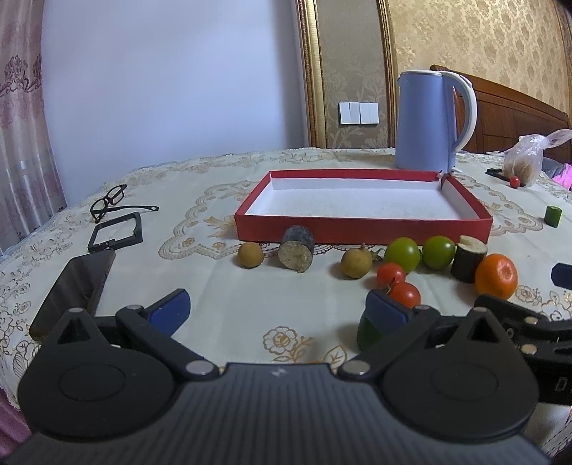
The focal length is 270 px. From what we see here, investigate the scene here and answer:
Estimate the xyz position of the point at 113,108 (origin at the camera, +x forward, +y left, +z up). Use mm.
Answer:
(901, 711, 506)

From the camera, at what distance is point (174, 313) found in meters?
0.114

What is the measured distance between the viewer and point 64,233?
39.3 cm

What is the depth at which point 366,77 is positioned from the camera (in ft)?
2.999

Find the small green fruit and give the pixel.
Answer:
(368, 331)

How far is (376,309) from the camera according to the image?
0.389ft

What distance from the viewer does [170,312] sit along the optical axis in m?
0.111

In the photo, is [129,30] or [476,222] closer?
[476,222]

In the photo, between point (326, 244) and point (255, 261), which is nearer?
point (255, 261)

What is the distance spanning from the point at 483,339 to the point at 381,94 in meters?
1.113

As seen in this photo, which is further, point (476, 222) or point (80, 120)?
point (80, 120)

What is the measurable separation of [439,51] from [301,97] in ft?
2.516

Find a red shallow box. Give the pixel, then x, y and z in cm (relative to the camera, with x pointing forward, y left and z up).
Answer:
(361, 225), at (27.2, -8.7, 0.1)

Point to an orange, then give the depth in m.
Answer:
(496, 275), 0.163 m

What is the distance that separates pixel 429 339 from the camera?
0.259ft

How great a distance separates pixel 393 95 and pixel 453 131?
609 mm

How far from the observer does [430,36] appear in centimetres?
87.7

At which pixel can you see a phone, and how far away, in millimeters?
[77,286], 234 millimeters

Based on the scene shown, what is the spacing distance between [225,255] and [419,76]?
1.672ft

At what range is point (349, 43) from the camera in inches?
33.46

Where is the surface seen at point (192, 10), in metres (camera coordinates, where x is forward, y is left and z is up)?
(0.784, 0.352, 0.883)
